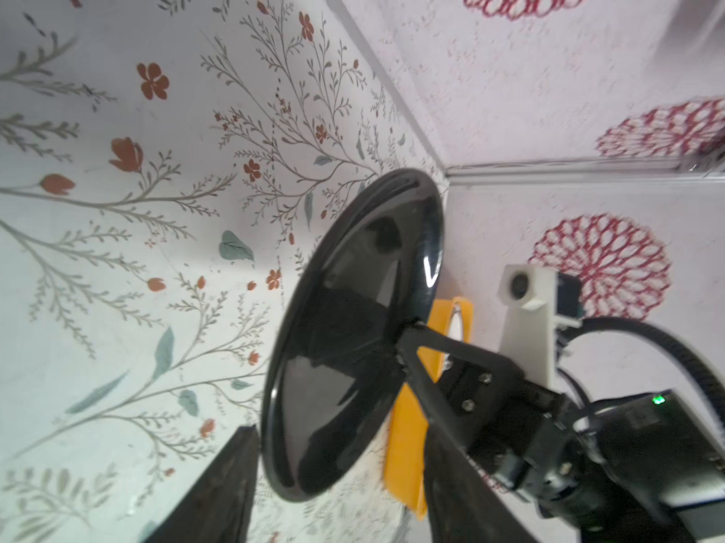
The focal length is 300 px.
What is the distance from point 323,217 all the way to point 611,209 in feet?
1.97

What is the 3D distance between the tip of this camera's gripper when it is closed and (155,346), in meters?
0.14

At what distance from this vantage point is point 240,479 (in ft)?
0.24

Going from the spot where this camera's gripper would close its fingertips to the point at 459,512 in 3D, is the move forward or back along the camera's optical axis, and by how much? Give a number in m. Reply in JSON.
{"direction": "back", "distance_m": 0.024}

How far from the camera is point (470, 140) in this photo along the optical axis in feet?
1.94

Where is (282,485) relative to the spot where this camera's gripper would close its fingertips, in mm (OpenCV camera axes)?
(-22, 24, 17)

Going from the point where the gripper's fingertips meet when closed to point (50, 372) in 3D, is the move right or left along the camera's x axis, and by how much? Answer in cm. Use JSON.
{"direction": "left", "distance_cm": 13.4}

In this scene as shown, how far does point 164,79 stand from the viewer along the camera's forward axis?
0.15 m

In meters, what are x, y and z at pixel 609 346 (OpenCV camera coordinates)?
(0.452, 0.131, 0.598)

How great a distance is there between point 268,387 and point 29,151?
13.6 centimetres

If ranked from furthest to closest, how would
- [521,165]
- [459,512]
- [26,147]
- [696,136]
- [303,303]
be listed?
[521,165], [696,136], [26,147], [303,303], [459,512]

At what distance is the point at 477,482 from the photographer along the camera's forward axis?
6.9 centimetres

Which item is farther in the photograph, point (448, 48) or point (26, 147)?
point (448, 48)

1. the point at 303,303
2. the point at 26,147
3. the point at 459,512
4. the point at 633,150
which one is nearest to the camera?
the point at 459,512

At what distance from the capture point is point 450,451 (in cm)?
7.9

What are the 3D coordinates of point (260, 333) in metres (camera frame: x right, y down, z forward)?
(-0.083, 0.047, 0.240)

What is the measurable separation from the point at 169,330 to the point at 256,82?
0.17 metres

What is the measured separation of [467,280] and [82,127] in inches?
27.68

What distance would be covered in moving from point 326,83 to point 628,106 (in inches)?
17.19

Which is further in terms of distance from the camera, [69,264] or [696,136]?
[696,136]

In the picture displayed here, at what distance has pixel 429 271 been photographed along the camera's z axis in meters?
0.20

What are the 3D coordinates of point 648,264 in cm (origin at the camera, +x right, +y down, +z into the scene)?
(50.6, -1.1, 58.1)

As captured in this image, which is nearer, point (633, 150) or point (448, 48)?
point (448, 48)

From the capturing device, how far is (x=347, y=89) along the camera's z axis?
303 mm

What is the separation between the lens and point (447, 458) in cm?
7.7

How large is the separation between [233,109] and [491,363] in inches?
9.23

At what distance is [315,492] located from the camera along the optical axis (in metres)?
0.14
